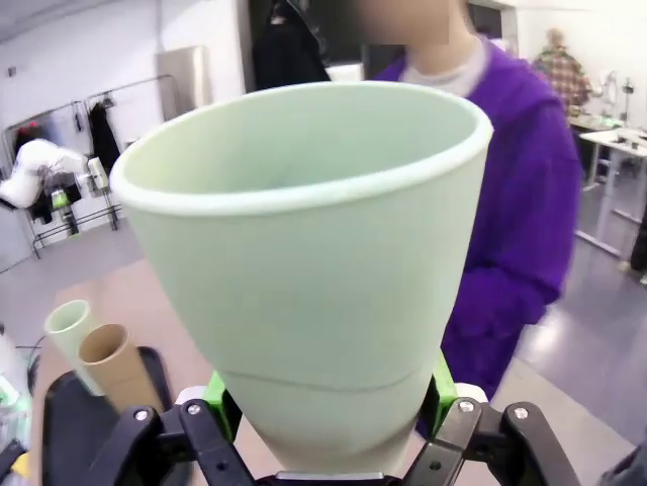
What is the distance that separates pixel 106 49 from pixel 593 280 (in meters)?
4.926

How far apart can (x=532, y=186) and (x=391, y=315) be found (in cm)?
45.1

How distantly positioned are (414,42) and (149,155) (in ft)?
1.746

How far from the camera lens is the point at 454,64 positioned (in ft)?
1.595

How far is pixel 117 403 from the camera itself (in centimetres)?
43.1

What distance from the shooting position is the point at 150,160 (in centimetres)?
8.2

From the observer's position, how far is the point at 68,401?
0.507 metres

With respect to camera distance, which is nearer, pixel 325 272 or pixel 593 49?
pixel 325 272

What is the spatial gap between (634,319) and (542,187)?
2135 millimetres

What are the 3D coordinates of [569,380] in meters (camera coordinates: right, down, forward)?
(1.181, 0.625, 1.457)

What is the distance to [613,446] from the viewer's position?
1053mm

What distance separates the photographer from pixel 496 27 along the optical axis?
480.8cm

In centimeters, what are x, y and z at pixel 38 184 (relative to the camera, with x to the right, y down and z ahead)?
(-74.5, -17.4, 72.2)

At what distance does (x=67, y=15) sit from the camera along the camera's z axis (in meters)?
2.559

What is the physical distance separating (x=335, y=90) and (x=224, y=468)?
0.108 metres

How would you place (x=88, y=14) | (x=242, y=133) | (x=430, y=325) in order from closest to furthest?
(x=430, y=325) → (x=242, y=133) → (x=88, y=14)

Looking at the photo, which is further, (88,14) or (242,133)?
(88,14)

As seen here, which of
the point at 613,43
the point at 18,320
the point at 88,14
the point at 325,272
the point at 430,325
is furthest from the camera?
the point at 613,43

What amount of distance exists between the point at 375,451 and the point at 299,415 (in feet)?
0.127

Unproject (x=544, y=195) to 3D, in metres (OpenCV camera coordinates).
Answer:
(0.282, -0.074, 0.421)

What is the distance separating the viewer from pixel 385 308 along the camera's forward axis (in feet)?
0.214

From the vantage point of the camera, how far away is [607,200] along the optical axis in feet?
7.862
